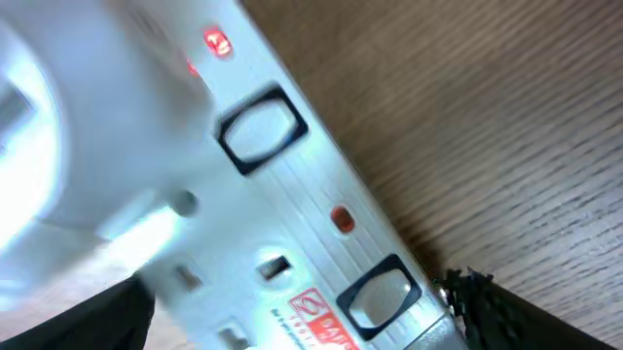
What's the camera's distance to the small red light at (216, 41), in cm? A rough figure will do. Tell me briefly.
Somewhere near 8 centimeters.
Between the surface at (343, 290) and the small red light at (216, 41), how far is it, in cm? A rough figure will do. Tell me briefly.
~7 centimeters
Give me the direct distance from the surface at (415, 52) to the surface at (135, 326). Use cm. A rough figure will do. Tell me briefly.
Best guess: 11 centimeters.
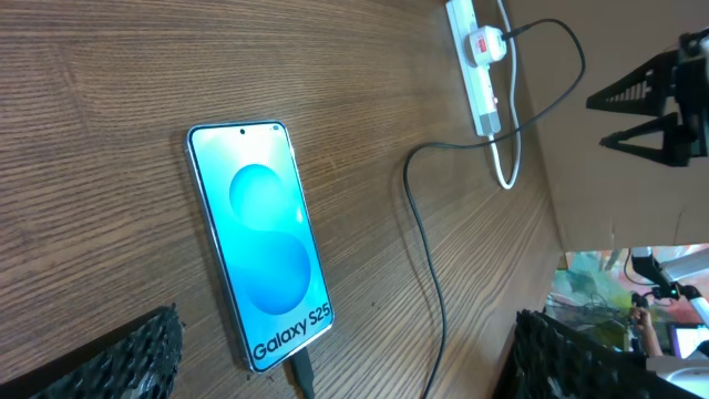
What's the camera's distance to the phone at (260, 255), in cm? A rough figure will do. Tell me briefly.
Somewhere near 22 centimeters.
Between the surface at (182, 165) and the phone at (260, 255), how far is it, in cm? A rough figure will do. Tell me briefly.
~7 centimeters
Give me the direct distance from the surface at (459, 307) to the surface at (680, 341). Use cm. A rough figure will do. Tell me briefly.
Best guess: 206 centimeters.
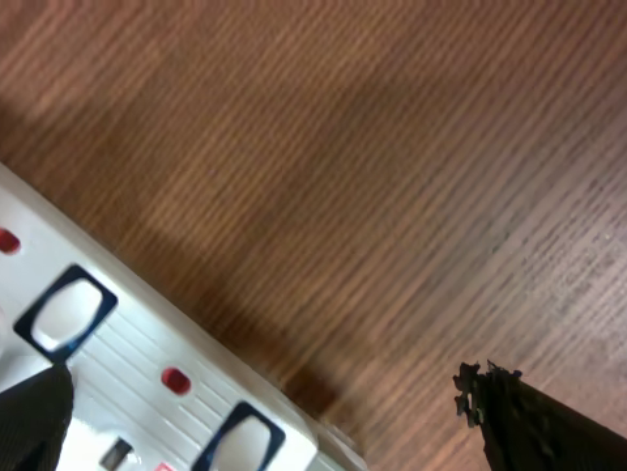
What's the camera's distance to the socket at (124, 353), in cm? A rough figure will do. Tell me briefly.
Somewhere near 10 centimeters.
Between the surface at (274, 42) and the socket at (124, 353), how far is it, in cm? A rough figure will do. Tell me briefly.
~10 centimeters
Give me the direct distance from the surface at (563, 141) to the surface at (337, 423). Use cm. A rough figure will do. Tell me briefly.
Best guess: 11 centimeters.
